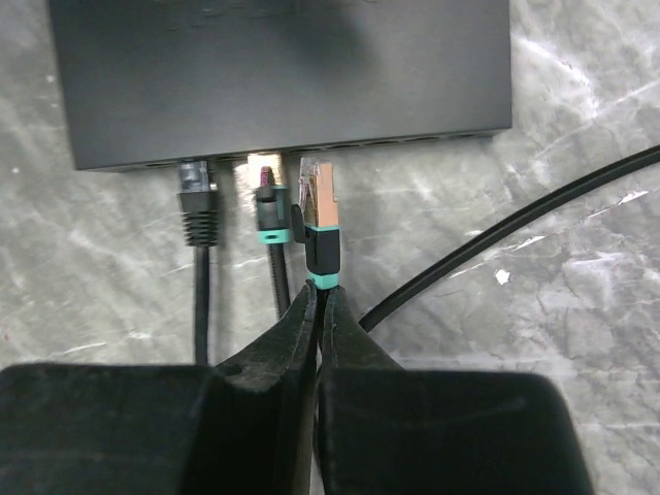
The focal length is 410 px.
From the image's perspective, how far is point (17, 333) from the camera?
0.639 feet

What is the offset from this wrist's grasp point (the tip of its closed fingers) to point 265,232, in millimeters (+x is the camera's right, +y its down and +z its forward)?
(-22, -23, 5)

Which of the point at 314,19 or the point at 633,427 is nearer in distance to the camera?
the point at 314,19

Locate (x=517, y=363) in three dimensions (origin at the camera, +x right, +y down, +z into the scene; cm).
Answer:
(7.5, 4.9, 16.8)

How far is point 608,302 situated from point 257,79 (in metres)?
0.158

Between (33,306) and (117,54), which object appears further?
(33,306)

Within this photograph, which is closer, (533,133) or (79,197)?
(533,133)

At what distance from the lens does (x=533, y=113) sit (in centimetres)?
15.3

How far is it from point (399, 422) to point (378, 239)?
0.449 ft

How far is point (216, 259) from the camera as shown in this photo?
177 millimetres

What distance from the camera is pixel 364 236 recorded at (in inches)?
6.59

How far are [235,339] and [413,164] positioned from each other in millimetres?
108

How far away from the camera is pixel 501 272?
6.42 inches

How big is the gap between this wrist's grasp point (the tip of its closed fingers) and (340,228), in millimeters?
32

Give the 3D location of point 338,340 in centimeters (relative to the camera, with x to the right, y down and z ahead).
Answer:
(0.0, 2.2, 9.2)

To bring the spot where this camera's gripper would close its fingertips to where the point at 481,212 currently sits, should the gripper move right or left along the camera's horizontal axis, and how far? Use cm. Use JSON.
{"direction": "right", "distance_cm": 6.2}

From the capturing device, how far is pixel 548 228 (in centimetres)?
15.8

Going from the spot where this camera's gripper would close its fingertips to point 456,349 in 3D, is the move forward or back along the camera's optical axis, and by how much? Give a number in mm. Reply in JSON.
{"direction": "forward", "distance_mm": 21}

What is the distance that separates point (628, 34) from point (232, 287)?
18.1cm

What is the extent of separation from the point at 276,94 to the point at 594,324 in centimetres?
15.1

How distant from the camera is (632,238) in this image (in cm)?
15.5

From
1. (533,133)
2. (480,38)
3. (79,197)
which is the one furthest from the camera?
(79,197)

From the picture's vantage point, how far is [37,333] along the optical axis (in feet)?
0.635

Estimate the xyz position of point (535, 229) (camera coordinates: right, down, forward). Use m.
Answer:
(0.078, -0.006, 0.159)

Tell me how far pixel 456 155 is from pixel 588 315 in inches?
3.28

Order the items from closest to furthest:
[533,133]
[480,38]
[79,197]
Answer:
1. [480,38]
2. [533,133]
3. [79,197]

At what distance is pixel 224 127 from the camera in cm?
14.2
